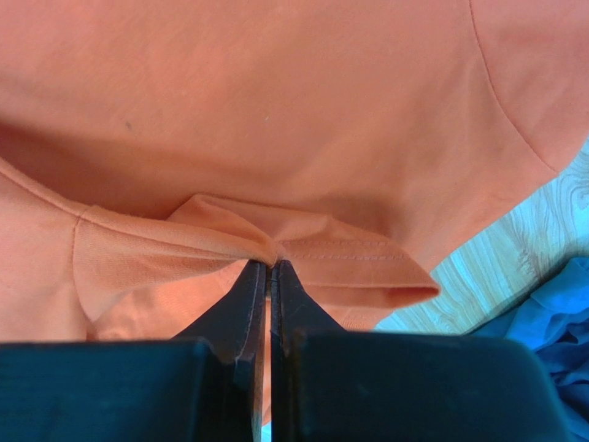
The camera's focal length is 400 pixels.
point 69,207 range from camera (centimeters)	15
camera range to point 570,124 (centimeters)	18
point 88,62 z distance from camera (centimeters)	13
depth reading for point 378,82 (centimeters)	16
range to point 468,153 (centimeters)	19
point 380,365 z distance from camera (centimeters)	3
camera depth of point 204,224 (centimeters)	16
